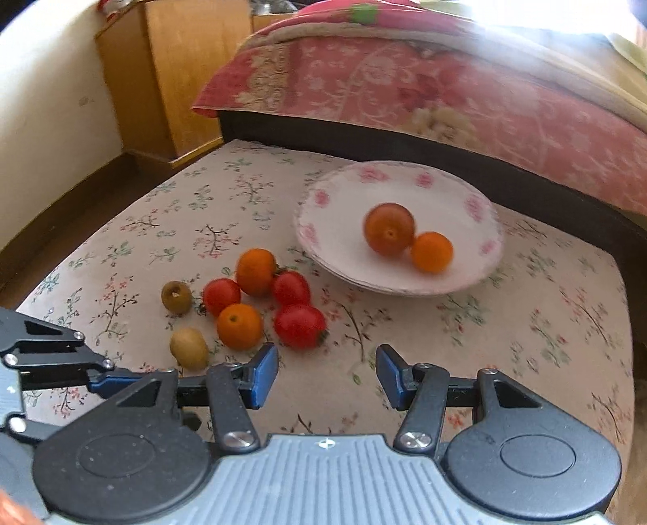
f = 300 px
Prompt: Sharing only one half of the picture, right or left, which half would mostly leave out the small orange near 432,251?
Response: Left

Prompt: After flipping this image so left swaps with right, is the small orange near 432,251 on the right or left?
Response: Left

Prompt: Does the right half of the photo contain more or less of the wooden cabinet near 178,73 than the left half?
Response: Less

